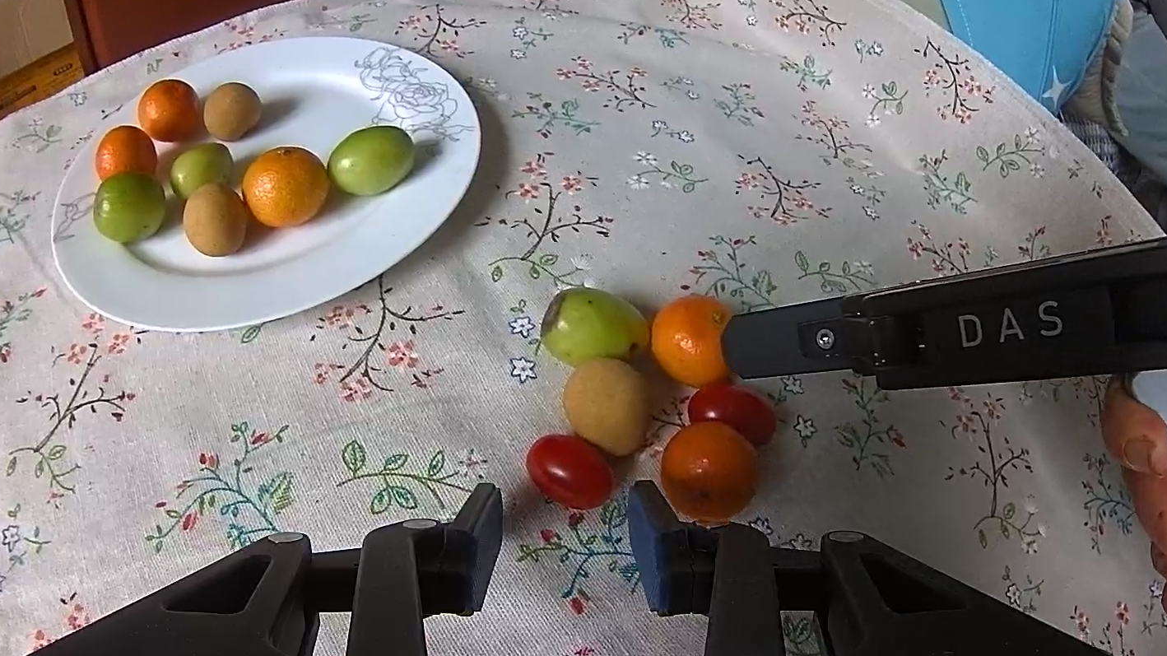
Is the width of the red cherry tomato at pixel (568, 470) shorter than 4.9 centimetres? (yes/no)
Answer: yes
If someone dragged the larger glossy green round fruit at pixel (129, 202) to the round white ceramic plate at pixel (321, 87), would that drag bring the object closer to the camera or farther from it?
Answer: farther
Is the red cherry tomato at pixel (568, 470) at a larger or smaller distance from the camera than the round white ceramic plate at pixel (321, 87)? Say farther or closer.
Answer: closer
